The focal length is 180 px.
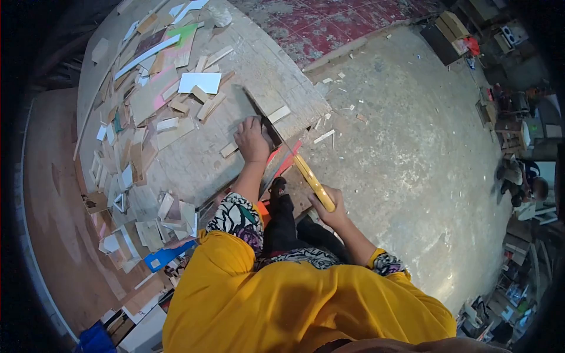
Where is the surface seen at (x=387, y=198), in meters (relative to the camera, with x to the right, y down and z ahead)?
(0.701, 0.116, 1.209)

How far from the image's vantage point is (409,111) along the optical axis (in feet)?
3.734

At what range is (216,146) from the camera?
47.2cm

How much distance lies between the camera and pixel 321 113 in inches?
18.41

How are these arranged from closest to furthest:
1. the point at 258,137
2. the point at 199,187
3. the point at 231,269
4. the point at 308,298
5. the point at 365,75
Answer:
the point at 308,298
the point at 231,269
the point at 258,137
the point at 199,187
the point at 365,75

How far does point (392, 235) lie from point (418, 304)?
4.113 ft

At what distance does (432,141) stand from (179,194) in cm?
172.1

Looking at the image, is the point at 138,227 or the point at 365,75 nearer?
the point at 138,227

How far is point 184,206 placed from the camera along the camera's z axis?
1.529 ft

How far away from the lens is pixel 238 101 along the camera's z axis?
0.465m

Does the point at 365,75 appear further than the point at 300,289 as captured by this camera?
Yes

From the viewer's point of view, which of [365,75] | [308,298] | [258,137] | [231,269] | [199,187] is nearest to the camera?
[308,298]

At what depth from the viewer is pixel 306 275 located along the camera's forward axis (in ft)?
0.909

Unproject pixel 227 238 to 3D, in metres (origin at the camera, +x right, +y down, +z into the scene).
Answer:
(-0.114, 0.100, 0.296)

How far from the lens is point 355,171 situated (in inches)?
46.69

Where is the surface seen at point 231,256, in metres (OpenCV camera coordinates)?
(-0.096, 0.116, 0.255)

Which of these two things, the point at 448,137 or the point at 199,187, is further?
the point at 448,137

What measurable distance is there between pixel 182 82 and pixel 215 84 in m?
0.119

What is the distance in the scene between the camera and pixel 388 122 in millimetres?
1144

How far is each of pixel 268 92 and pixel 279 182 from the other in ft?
2.574

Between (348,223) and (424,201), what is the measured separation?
1.294 metres

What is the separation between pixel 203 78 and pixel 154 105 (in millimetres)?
207

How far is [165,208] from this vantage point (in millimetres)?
447
